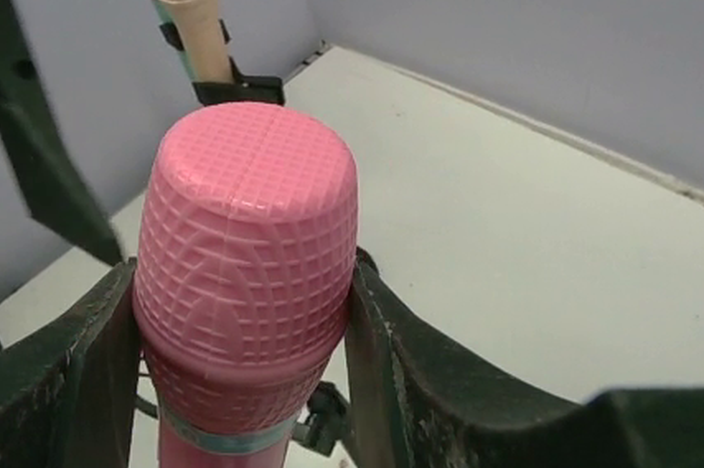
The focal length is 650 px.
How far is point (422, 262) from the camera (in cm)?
75.9
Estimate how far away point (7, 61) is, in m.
0.240
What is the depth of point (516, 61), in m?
0.812
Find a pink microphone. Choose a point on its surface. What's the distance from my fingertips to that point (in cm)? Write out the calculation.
Where the fingertips would meet: at (248, 272), depth ≈ 14.9 cm
Pink microphone: at (249, 215), depth ≈ 10.4 cm
Forward = object depth − fingertip depth = 10.4 − 14.9 = -4.5 cm
Right of the fingertips ≈ 0.2 cm
Down from the fingertips ≈ -1.5 cm
Distance = √(forward² + right² + down²) = √((-4.5)² + 0.2² + (-1.5)²) = 4.7 cm
